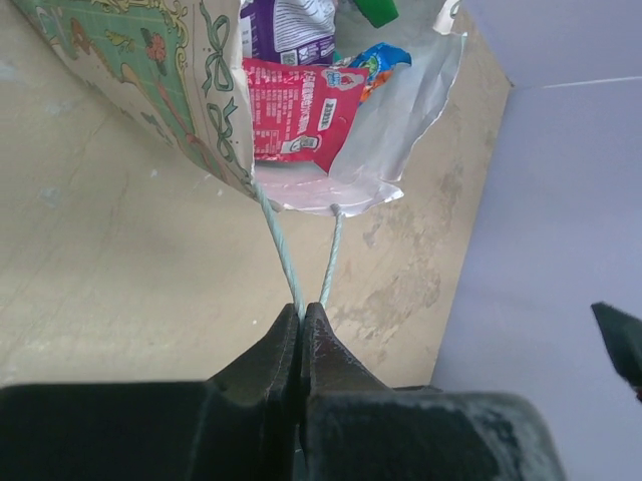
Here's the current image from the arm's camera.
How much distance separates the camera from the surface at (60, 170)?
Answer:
From the viewpoint of this photo, the surface at (60, 170) is 30.8 centimetres away.
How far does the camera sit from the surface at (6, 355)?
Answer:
The depth at the surface at (6, 355) is 30.5 centimetres.
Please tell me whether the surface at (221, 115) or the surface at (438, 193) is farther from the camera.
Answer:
From the camera's viewpoint, the farther of the surface at (221, 115) and the surface at (438, 193) is the surface at (438, 193).
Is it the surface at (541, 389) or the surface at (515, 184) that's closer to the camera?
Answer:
For the surface at (541, 389) versus the surface at (515, 184), closer to the camera is the surface at (541, 389).
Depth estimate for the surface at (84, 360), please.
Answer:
The surface at (84, 360) has a depth from the camera of 34.6 centimetres.
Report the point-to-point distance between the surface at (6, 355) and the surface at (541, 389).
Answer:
The Euclidean distance from the surface at (6, 355) to the surface at (541, 389) measures 83.1 centimetres.
